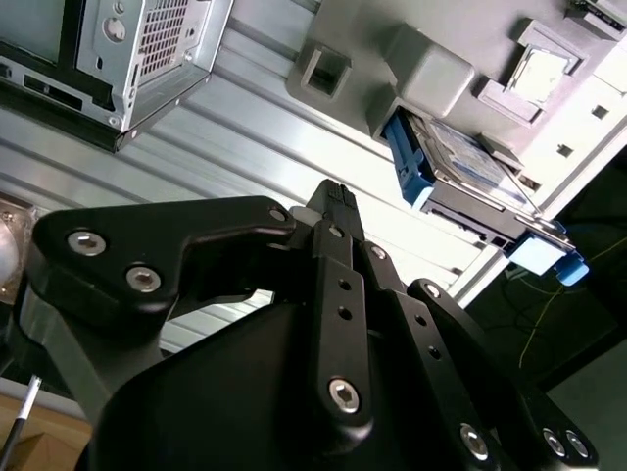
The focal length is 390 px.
Check: the disk at (472, 162) nearer than 60 cm to camera?
[A] Yes [B] No
A
What distance separates the grey moulded plastic holder at (431, 69) from the camera?
[A] 10 cm [B] 19 cm [C] 5 cm [D] 3 cm
B
How far away does the point at (446, 99) sit from the point where this was shot?
[A] 78 cm [B] 10 cm [C] 39 cm [D] 19 cm
D
